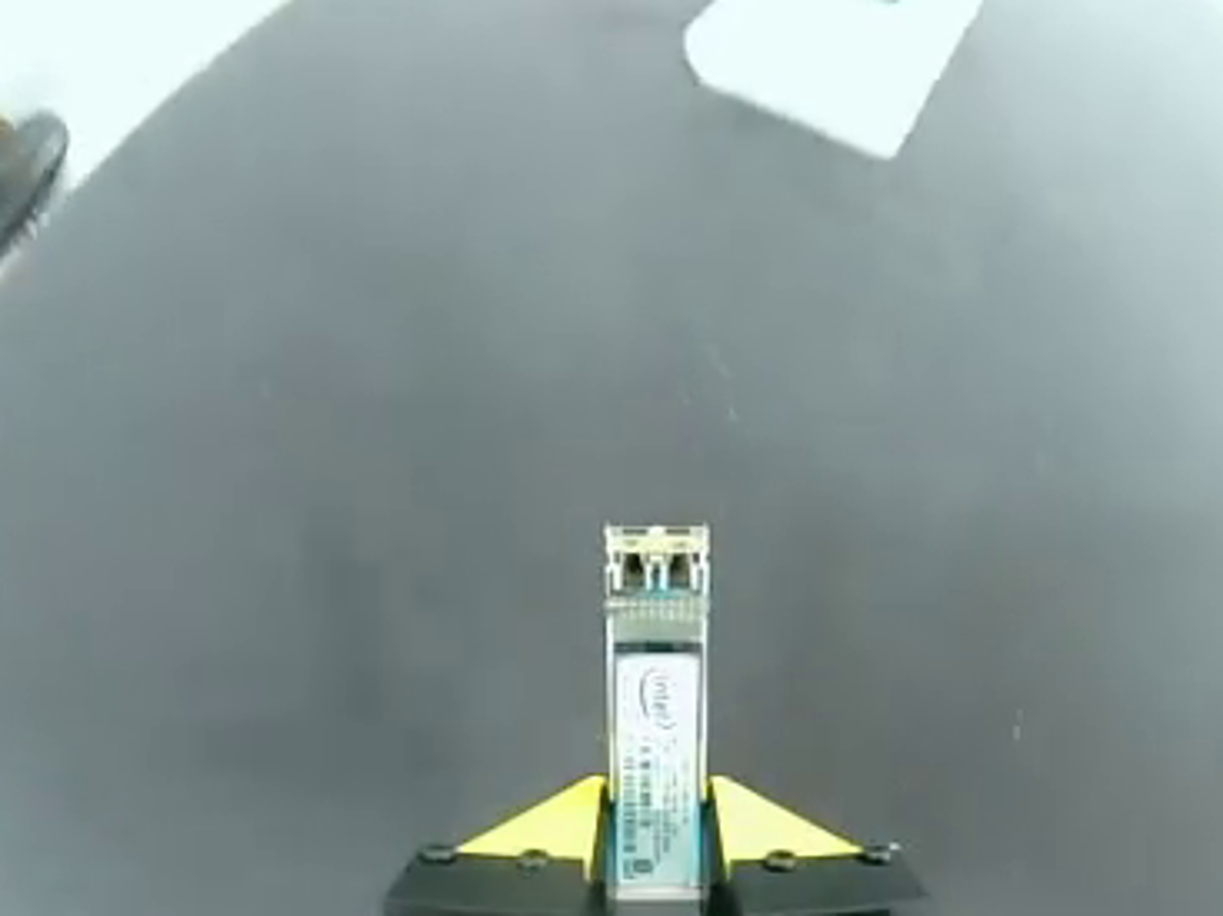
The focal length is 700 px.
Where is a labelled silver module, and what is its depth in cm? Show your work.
Pixel: (658, 607)
Opposite edges: (608, 712), (704, 712)
Size in the image = 704 - 608 = 96 px
True size ≈ 1.4 cm
Distance = focal length * true size / size in the image = 700 * 1.4 / 96 = 10.2 cm
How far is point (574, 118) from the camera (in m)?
0.209
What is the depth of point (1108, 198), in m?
0.211
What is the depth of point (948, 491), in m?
0.170
